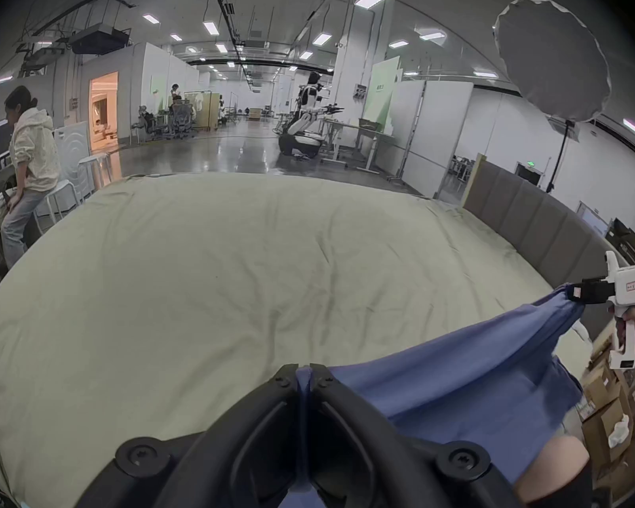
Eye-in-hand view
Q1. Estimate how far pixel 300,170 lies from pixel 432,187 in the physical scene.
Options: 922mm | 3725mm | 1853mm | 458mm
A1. 1853mm

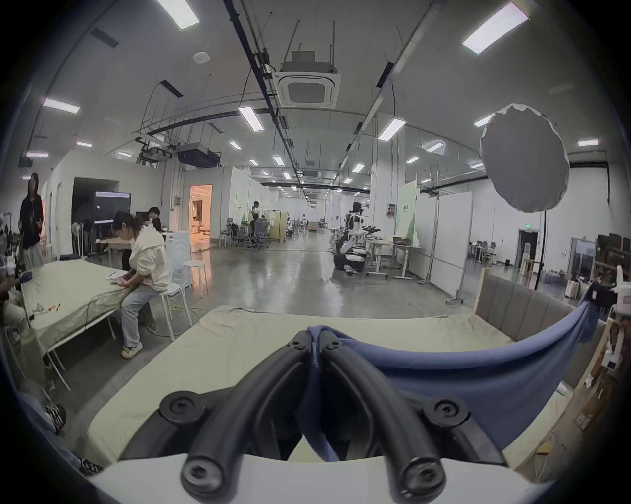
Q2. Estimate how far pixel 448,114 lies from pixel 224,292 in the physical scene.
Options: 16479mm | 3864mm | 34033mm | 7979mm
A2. 7979mm

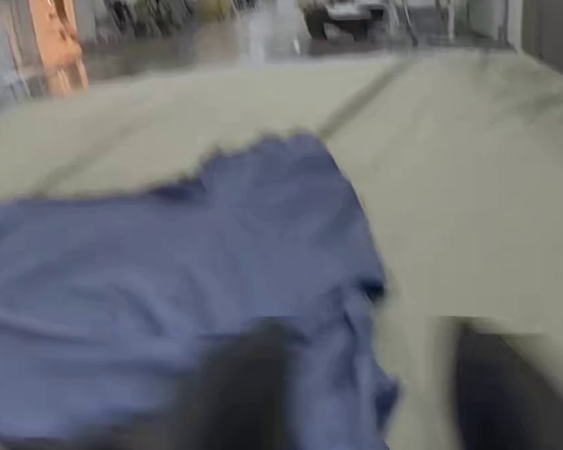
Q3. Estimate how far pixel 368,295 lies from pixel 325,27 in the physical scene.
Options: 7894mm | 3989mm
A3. 3989mm

